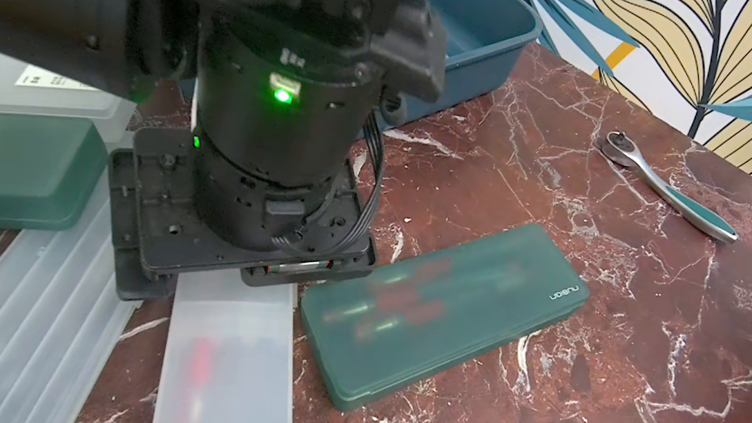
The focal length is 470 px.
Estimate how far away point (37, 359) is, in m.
0.25
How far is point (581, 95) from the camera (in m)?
0.55
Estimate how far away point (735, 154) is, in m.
0.58
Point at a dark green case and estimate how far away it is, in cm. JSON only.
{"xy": [438, 307], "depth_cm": 30.3}
